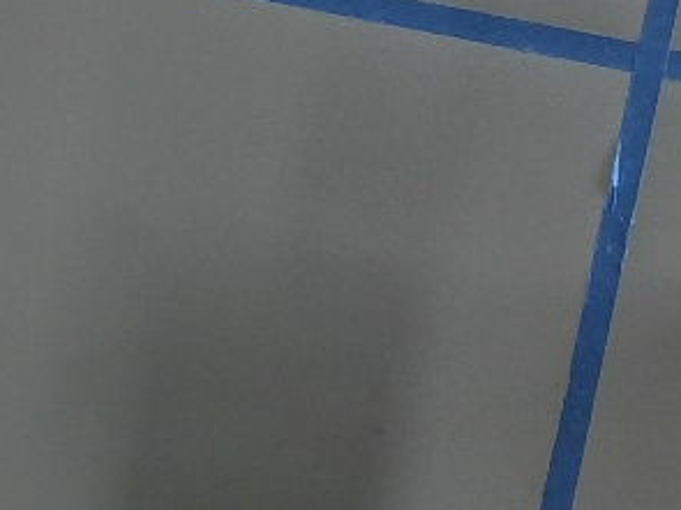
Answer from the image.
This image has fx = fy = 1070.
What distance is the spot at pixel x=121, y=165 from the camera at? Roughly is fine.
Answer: Approx. 36 cm
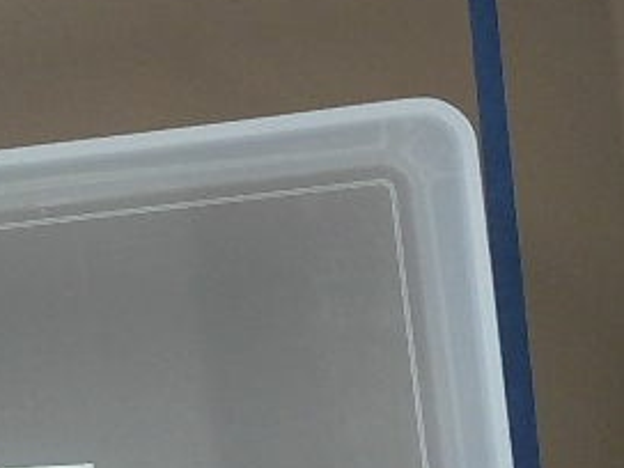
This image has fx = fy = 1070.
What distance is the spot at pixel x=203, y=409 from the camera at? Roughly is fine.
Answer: Approx. 39 cm
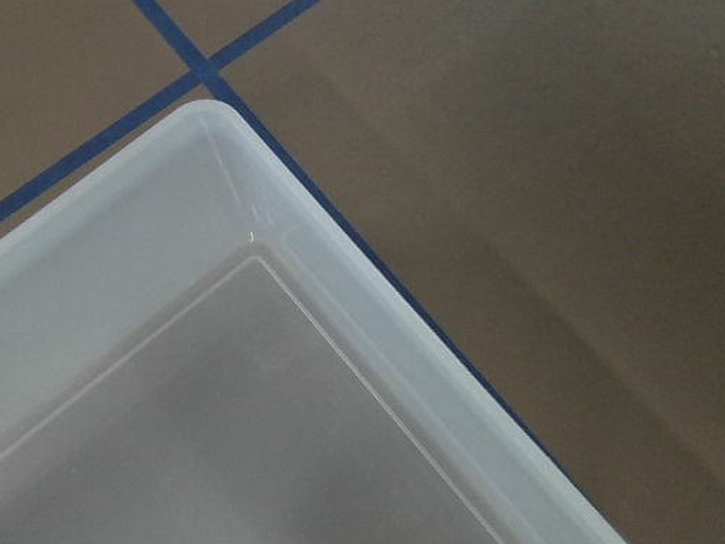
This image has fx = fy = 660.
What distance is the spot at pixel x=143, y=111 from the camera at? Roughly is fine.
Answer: Approx. 34 cm
